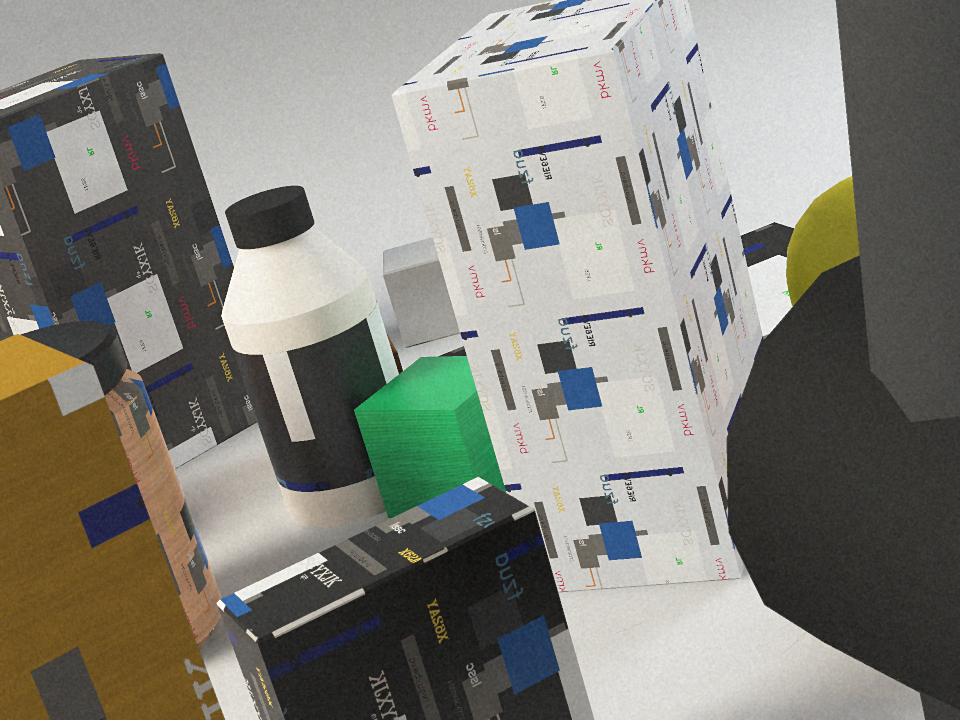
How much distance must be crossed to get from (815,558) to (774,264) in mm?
468

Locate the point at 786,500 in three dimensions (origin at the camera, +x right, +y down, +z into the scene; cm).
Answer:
(5.2, 2.4, 29.2)

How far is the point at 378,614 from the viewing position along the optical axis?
0.390 meters

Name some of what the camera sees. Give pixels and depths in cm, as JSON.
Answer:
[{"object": "box", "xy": [121, 237], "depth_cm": 70.9}]

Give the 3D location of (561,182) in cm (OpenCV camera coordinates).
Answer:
(2.3, -5.0, 48.8)

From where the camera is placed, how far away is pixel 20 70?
214.8 cm

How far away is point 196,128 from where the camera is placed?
146.3 cm

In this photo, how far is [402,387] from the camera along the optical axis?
0.627m

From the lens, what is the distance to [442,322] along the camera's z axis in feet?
2.619

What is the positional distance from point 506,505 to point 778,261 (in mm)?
368

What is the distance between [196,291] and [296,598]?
363 mm

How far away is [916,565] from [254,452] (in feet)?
1.621

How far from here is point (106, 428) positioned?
0.283 m

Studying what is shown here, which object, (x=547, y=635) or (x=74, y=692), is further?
(x=547, y=635)

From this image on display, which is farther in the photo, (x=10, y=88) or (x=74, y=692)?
(x=10, y=88)

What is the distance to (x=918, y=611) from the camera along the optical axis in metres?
0.266

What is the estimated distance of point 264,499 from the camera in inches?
26.81

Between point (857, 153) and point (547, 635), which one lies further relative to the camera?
point (547, 635)
